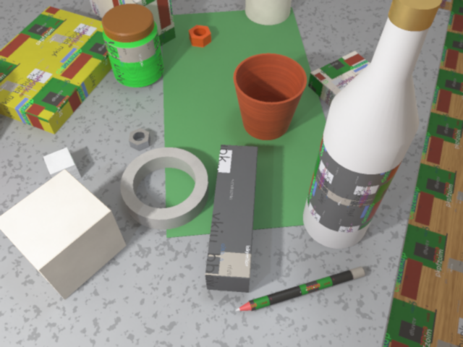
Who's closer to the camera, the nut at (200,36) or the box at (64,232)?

the box

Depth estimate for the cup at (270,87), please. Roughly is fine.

0.63m

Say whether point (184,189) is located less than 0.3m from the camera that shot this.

no

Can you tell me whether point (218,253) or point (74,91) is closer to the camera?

point (218,253)

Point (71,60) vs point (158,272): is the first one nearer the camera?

no

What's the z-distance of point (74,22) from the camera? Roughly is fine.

0.72m

